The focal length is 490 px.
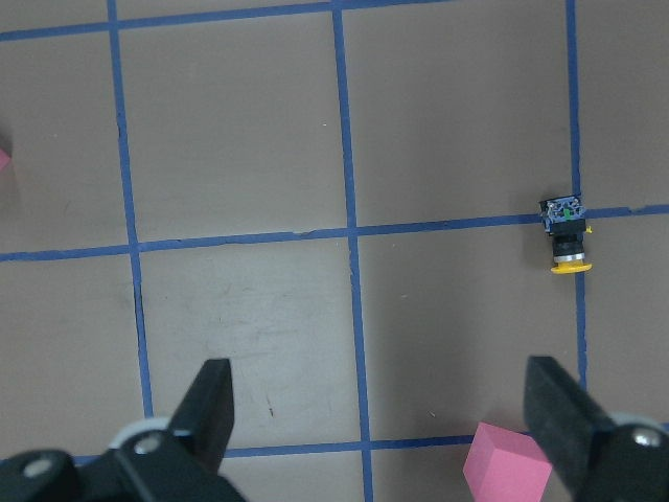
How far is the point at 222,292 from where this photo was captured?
52.9 cm

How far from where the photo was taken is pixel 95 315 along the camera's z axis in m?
0.534

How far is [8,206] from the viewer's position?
0.527 m

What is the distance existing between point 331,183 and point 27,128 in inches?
13.03

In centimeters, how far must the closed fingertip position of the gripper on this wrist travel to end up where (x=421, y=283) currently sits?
37.1

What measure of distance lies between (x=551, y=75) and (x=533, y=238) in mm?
169

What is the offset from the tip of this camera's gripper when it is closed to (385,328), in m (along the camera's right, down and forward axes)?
(0.034, 0.047, 0.368)

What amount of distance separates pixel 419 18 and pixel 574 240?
0.905 ft

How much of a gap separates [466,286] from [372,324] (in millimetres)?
109

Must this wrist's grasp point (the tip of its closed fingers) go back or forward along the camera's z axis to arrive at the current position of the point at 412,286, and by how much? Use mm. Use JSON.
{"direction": "forward", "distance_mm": 364}

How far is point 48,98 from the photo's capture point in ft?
1.699

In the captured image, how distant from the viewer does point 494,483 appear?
467 mm

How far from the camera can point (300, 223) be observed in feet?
1.710

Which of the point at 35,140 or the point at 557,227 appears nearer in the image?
the point at 557,227

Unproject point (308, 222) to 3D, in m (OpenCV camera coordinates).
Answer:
(-0.036, -0.029, 0.521)

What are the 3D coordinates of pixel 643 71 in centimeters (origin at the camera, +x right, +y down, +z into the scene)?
(31.0, -18.3, 50.2)

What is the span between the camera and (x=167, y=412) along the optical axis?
539mm

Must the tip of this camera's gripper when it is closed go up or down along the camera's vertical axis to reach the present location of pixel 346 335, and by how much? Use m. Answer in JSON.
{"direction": "down", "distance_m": 0.054}

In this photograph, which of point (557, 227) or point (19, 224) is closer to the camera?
point (557, 227)

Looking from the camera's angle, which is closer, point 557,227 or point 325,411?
point 557,227

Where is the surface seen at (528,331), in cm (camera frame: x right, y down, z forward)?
(19.9, 8.7, 52.4)

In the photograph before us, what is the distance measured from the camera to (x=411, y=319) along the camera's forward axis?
0.526 m

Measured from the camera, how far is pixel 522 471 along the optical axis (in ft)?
1.523

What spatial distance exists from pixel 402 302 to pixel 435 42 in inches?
10.78

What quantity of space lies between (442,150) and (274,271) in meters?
0.220
